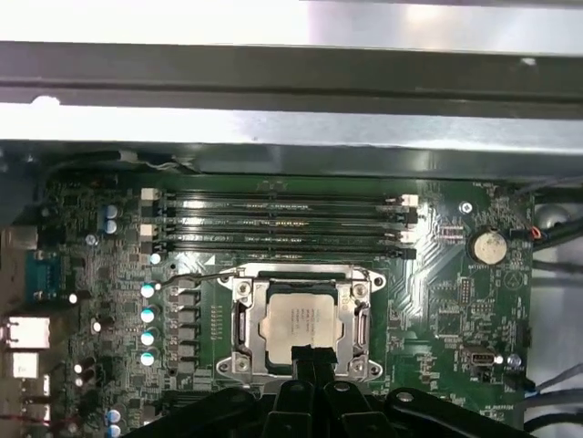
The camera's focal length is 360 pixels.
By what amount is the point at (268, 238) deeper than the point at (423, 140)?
15 centimeters
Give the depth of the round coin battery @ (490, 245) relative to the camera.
22 centimeters
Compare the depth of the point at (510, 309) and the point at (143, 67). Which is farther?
the point at (510, 309)
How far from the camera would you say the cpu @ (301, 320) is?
22 centimeters
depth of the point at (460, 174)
20 centimeters
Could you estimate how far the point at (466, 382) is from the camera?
23 centimeters
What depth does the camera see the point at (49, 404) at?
21 centimeters
